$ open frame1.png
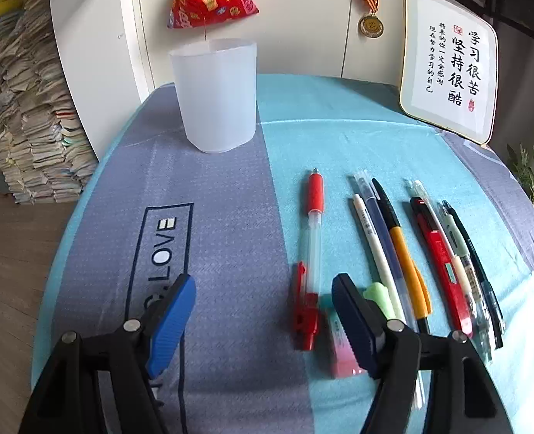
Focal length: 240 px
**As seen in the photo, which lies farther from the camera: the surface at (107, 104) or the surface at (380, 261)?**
The surface at (107, 104)

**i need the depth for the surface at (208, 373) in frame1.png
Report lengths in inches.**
Roughly 3.9 in

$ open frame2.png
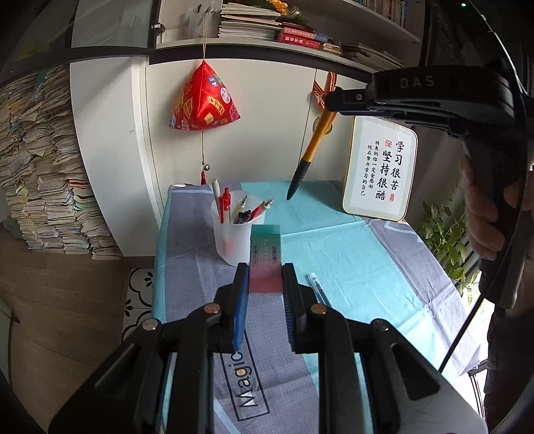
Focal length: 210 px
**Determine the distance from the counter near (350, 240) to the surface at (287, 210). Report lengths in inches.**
Roughly 5.9 in

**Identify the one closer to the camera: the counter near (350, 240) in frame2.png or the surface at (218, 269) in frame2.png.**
The surface at (218, 269) in frame2.png

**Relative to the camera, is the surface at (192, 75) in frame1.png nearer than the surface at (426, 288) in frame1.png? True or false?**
False

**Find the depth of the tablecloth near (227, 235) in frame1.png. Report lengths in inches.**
Roughly 6.1 in

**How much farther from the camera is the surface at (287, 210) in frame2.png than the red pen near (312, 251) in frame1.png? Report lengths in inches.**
11.6 in

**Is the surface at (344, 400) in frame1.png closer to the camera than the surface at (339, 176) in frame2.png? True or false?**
True

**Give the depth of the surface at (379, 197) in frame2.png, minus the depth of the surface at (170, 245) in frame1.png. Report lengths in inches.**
11.5 in

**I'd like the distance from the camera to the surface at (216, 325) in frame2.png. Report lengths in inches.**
Roughly 2.8 in

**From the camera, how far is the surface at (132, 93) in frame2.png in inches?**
Roughly 15.1 in

